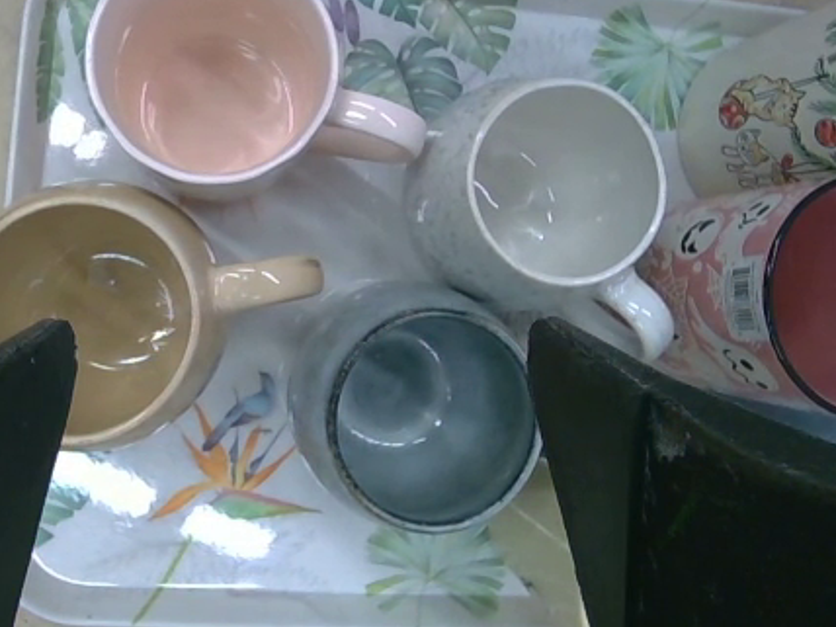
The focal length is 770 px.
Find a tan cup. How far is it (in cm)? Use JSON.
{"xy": [94, 254], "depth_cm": 32.6}
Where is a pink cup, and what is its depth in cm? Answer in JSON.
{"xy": [807, 309], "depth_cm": 33.2}
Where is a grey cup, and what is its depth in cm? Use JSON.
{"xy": [407, 381], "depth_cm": 35.0}
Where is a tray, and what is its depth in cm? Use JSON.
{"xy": [165, 534], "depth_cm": 34.7}
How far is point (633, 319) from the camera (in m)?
0.294
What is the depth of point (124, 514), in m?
0.346
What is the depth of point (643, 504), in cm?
10.0
